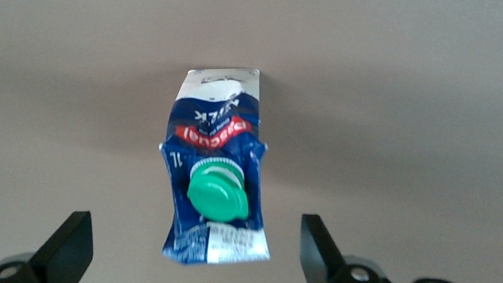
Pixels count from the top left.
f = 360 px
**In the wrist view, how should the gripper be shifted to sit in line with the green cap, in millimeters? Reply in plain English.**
Roughly 7 mm to the right and 2 mm up.

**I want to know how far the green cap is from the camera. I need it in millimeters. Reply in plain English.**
About 192 mm from the camera.

